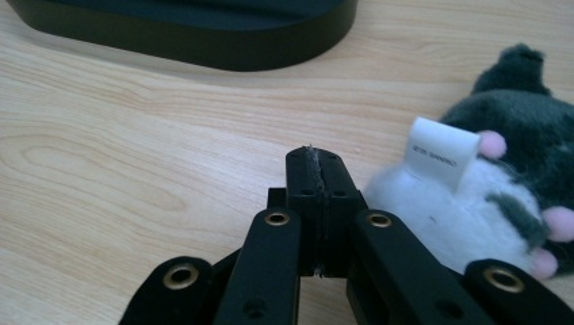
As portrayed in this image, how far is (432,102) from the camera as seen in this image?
17.1 cm

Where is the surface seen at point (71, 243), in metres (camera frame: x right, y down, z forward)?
(-0.097, 0.037, 0.132)

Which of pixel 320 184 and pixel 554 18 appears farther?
pixel 554 18

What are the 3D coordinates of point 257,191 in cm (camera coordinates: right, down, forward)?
(-1.4, 1.4, 14.3)

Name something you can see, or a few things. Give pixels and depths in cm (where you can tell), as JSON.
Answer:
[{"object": "plush toy", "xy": [489, 178], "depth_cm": 10.7}, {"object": "white label", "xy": [439, 152]}]

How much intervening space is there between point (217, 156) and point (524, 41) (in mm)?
217

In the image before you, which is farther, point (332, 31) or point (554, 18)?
point (554, 18)

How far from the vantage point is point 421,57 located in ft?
0.633

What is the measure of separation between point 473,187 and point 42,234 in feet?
0.606

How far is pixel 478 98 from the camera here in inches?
4.74

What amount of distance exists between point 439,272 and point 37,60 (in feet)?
0.892

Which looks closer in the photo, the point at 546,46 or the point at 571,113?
the point at 571,113

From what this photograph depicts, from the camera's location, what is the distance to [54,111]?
7.03 inches

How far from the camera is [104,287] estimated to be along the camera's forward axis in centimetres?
12.1

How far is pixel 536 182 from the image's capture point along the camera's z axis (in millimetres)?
103

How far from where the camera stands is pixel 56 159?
0.159m

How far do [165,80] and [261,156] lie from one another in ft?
0.294

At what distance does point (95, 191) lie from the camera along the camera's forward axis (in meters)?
0.147
